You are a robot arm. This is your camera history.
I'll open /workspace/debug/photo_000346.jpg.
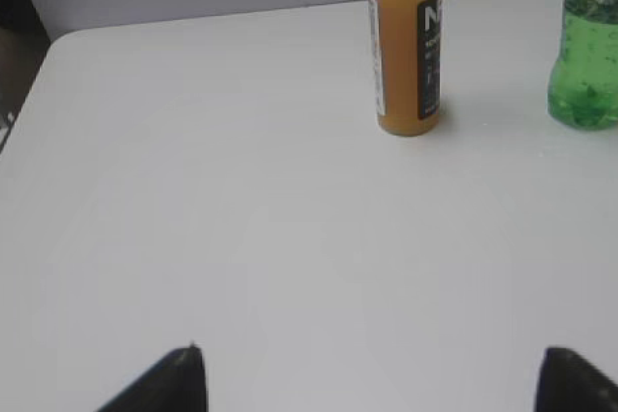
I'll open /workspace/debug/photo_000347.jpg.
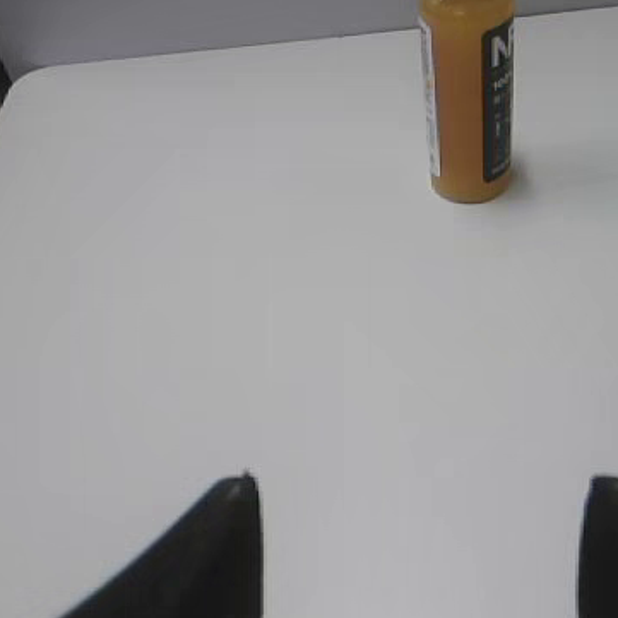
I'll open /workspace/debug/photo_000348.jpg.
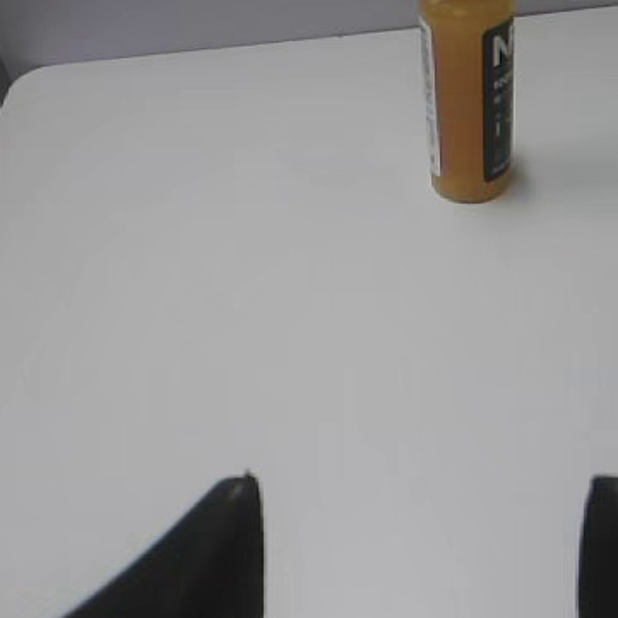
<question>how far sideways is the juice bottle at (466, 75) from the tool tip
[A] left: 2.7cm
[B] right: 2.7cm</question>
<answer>B</answer>
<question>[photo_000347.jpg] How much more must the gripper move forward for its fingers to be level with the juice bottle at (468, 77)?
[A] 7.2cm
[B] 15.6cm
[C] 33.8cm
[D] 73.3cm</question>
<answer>C</answer>
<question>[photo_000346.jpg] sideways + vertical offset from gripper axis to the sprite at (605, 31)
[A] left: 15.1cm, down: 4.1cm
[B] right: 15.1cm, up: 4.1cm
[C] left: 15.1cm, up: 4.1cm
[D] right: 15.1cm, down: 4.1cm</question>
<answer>B</answer>
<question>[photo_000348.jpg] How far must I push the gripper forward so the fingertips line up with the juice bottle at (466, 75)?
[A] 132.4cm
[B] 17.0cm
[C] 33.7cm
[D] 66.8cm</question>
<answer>C</answer>
